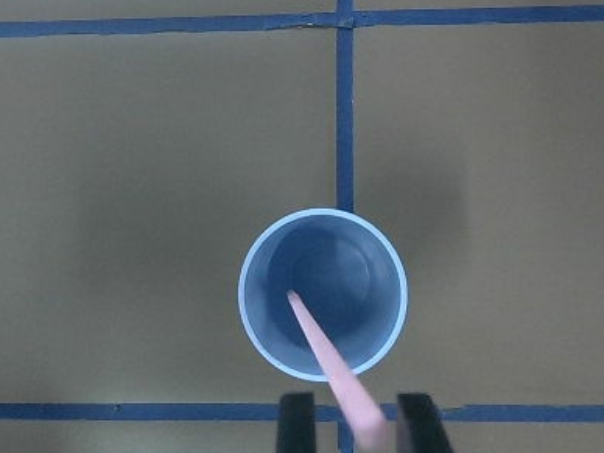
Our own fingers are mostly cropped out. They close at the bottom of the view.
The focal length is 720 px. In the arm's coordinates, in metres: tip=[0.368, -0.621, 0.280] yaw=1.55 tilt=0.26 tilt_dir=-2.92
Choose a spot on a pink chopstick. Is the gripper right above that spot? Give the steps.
Pink chopstick: pixel (365, 417)
Going straight down, the gripper lands at: (354, 382)
Error right in the picture ≈ 0.003 m
Error up in the picture ≈ -0.009 m
Picture right, in the arm's axes = (cos(yaw), sin(yaw)) = (cos(1.55), sin(1.55)) = (0.021, 1.000)
Picture up, in the arm's axes = (-sin(yaw), cos(yaw)) = (-1.000, 0.021)
Move = error right · picture right + error up · picture up = 0.003 · (0.021, 1.000) + (-0.009) · (-1.000, 0.021) = (0.009, 0.003) m
New position = tip + move = (0.368, -0.621) + (0.009, 0.003) = (0.377, -0.618) m
Distance to move = √(0.009² + 0.003²) = 0.009 m
Lined up (within 0.02 m)? 0.009 < 0.02, so yes
